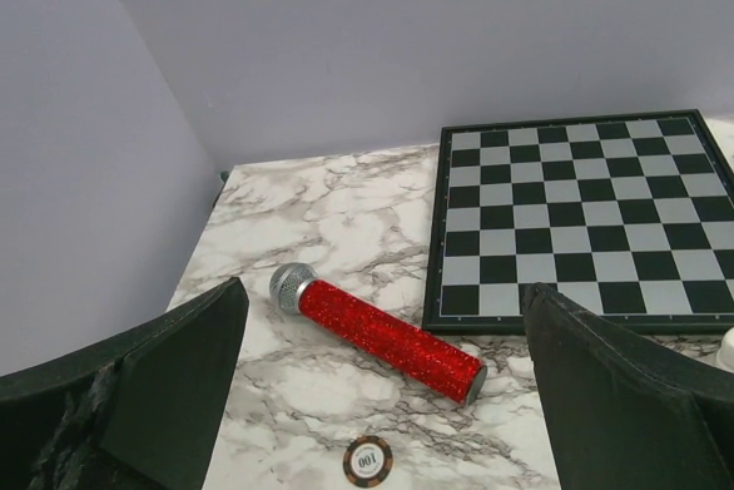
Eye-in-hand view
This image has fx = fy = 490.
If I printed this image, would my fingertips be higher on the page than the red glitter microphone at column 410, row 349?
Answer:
yes
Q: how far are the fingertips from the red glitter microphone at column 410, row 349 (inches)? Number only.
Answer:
10.8
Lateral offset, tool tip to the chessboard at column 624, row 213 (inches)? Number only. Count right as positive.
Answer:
9.1
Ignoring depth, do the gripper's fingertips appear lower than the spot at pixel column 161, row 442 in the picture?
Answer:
no
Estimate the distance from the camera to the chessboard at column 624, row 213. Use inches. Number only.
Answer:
19.6
